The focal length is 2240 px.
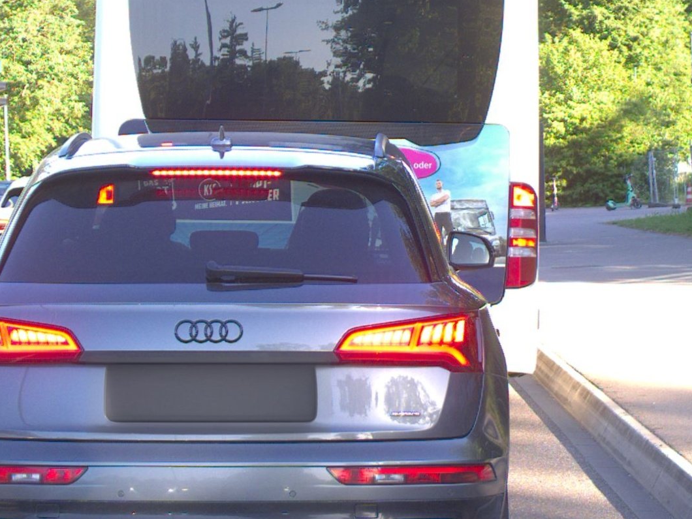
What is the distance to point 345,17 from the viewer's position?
12358 mm

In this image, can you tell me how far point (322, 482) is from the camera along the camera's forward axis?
21.4 feet

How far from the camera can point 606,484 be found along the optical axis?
1105 cm

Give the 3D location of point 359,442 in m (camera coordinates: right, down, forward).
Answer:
(0.04, 0.53, 6.55)

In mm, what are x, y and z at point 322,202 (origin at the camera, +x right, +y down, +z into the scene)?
(-75, -177, 6967)

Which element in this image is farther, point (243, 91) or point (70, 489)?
point (243, 91)

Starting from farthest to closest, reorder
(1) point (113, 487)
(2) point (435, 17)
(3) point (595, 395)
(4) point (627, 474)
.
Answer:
1. (3) point (595, 395)
2. (2) point (435, 17)
3. (4) point (627, 474)
4. (1) point (113, 487)

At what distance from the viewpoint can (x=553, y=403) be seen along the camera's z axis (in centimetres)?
1485

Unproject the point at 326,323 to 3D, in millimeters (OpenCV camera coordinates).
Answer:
(-58, 188, 6647)

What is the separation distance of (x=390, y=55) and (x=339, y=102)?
0.38 m

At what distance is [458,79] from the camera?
12268 mm

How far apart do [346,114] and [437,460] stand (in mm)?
5924

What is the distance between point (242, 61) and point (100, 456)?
599cm

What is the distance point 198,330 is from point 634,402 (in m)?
6.86

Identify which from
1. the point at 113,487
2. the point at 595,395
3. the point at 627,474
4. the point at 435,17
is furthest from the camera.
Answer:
the point at 595,395

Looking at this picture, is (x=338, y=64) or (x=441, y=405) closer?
(x=441, y=405)

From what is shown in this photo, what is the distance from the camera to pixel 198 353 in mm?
6602

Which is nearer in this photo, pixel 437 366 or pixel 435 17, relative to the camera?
pixel 437 366

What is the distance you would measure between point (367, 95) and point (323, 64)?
0.30m

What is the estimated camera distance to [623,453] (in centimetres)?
1224

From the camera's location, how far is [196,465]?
6.52m

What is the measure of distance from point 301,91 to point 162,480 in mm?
5946

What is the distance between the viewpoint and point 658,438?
1147 cm
